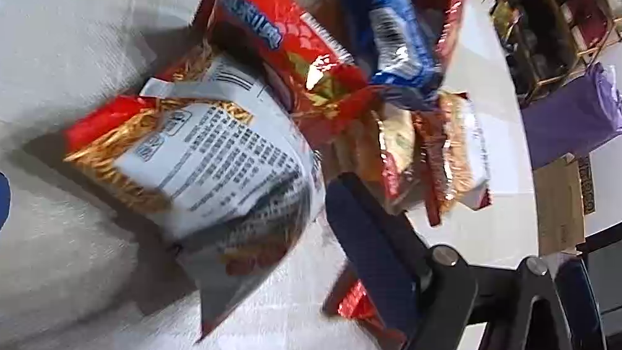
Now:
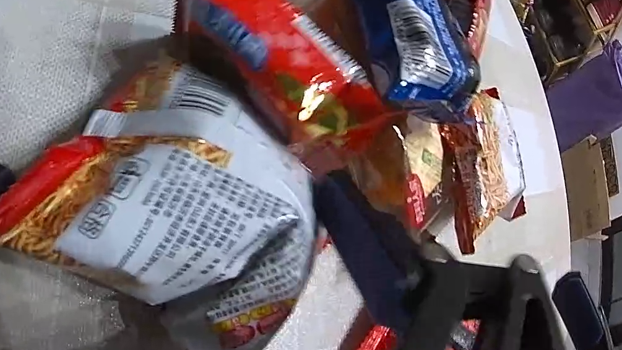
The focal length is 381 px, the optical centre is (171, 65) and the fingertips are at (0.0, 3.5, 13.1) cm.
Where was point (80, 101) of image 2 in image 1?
[113, 76]
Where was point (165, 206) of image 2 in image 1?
[200, 144]
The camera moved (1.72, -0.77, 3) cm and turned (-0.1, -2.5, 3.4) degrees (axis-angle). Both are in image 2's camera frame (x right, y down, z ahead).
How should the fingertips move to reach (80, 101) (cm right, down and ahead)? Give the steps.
In image 1: (113, 76)
Lens distortion: small
With the camera's turn undone = (113, 76) rotated by (0.1, 2.5, -3.4) degrees = (131, 78)
Disparity in x = 131 - 80 = 51 px
Pixels from centre = 131 - 171 = -40 px
Depth = (focal length × move right - pixels from centre × move ahead) / disparity = (381 × 1.72 - (-40) × 3) / 51 = (655.32 - (-120)) / 51 = 775.32 / 51 = 15.2 cm
Right of the camera = (x - centre x) × depth / focal length = (80 - 171) × 15.2 / 381 = -3.6 cm
Down from the camera = (y - centre y) × depth / focal length = (101 - 65) × 15.2 / 381 = 1.4 cm
From the fingertips = (right, down, depth) - fingertips = (-3.6, 1.4, 15.2) - (0.0, 3.5, 13.1) = (-3.6, -2.1, 2.1) cm
Between the fingers? no
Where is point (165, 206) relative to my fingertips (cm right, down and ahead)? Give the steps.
In image 1: (200, 144)
Lens distortion: small
With the camera's turn undone = (200, 144) rotated by (0.1, 2.5, -3.4) degrees = (221, 141)
Disparity in y = 141 - 206 = -65 px
Pixels from centre = 141 - 65 = 76 px
Depth = (focal length × move down - pixels from centre × move ahead) / disparity = (381 × (-0.77) - 76 × 3) / (-65) = (-293.37 - 228) / (-65) = -521.37 / (-65) = 8.0 cm
Right of the camera = (x - centre x) × depth / focal length = (165 - 171) × 8.0 / 381 = -0.1 cm
Down from the camera = (y - centre y) × depth / focal length = (206 - 65) × 8.0 / 381 = 3.0 cm
From the fingertips = (right, down, depth) - fingertips = (-0.1, 3.0, 8.0) - (0.0, 3.5, 13.1) = (-0.1, -0.5, -5.1) cm
Between the fingers? maybe
